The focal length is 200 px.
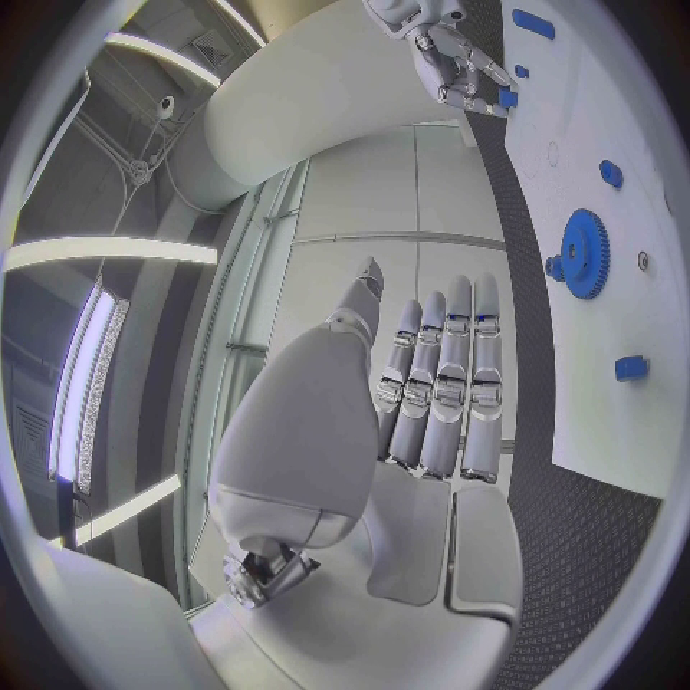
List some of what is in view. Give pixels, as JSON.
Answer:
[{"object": "board", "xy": [640, 417]}, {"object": "gear", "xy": [584, 252]}]

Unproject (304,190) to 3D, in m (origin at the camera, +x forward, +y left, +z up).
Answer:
(1.473, 0.399, 1.113)

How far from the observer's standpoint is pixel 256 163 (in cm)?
122.4

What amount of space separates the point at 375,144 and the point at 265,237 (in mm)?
1204

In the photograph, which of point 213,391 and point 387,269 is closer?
point 387,269

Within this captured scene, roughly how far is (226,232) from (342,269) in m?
1.191

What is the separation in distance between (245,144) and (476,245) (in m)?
1.677

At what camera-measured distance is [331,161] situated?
1.431m

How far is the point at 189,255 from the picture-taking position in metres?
1.053

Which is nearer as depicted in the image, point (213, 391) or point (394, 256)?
point (394, 256)

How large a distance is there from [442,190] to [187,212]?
6.751ft

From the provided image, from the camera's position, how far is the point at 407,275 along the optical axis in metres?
1.003

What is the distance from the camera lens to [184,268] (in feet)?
4.254

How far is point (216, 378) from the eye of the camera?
143.2 centimetres

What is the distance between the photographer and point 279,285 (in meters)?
1.431

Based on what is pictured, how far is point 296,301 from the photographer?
4.115ft

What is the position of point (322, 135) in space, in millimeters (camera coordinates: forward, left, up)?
(1193, 214, 1357)
